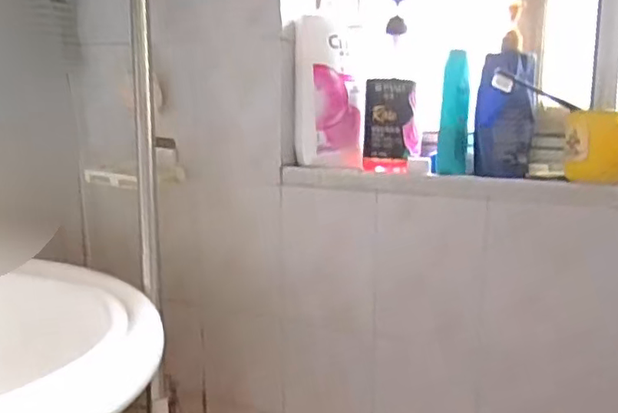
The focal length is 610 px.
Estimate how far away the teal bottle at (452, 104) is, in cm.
80.0
